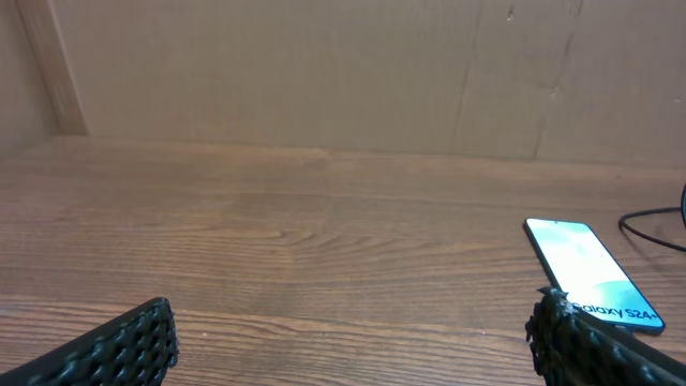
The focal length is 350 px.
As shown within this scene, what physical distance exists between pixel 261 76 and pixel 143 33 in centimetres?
19.5

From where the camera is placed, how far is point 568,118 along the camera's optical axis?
0.574m

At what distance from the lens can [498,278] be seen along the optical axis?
13.83 inches

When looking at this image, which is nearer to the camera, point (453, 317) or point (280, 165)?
point (453, 317)

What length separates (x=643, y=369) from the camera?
0.062 meters

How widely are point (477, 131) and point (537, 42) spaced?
156 millimetres

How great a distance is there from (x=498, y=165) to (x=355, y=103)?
0.862ft

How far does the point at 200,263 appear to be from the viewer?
35.7 centimetres

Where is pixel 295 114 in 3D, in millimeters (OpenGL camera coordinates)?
(-84, 136, -598)

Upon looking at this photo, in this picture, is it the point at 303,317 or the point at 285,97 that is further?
the point at 285,97

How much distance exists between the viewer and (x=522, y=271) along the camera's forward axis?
0.360 metres

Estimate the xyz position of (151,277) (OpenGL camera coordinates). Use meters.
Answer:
(-0.188, -0.082, -0.339)

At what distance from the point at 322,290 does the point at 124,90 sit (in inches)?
20.49

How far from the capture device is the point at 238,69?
0.568 m

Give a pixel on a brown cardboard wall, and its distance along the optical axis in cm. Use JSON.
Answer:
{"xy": [321, 64], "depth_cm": 55.8}

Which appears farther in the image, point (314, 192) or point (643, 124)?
point (643, 124)

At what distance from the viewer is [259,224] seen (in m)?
0.421

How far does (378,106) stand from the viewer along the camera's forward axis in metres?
0.584
